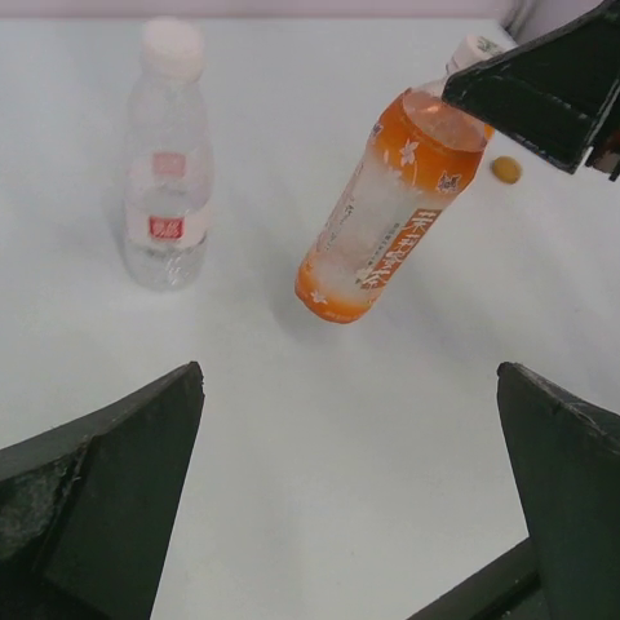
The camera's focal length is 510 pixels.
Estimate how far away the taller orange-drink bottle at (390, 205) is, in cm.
32.4
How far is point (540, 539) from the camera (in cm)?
11.6
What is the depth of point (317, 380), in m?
0.442
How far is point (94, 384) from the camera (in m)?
0.388
